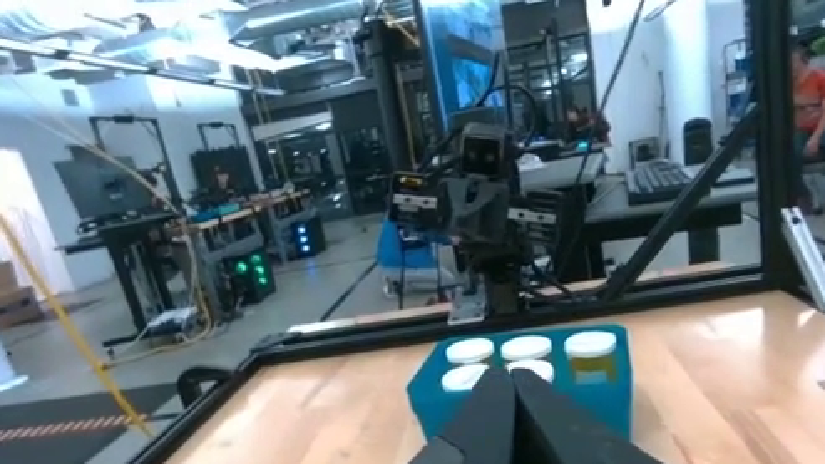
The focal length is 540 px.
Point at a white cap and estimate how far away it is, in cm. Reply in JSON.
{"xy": [527, 347], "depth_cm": 49.3}
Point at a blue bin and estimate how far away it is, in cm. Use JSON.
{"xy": [604, 401], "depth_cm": 40.7}
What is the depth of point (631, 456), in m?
0.07
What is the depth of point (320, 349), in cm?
77.0
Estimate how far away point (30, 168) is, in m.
4.65
